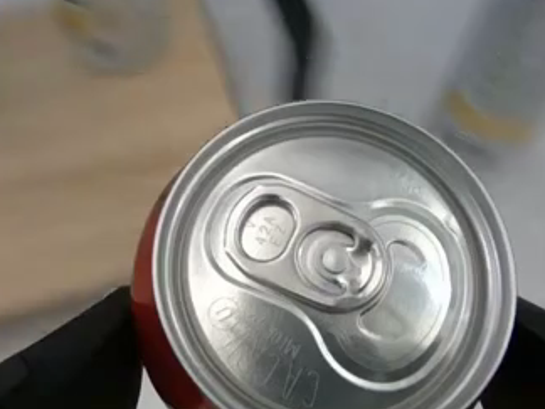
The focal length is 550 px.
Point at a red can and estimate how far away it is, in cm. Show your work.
Location: (323, 292)
Endpoints: (167, 190), (477, 397)
Size in pixels = sqrt((477 - 167)^2 + (397 - 190)^2) = 373 px
Real size: about 5.5 cm
Depth = focal length * real size / size in pixels = 550 * 5.5 / 373 = 8.1 cm
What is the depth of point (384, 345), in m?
0.081
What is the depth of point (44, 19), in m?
0.329
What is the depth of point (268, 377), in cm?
7.9
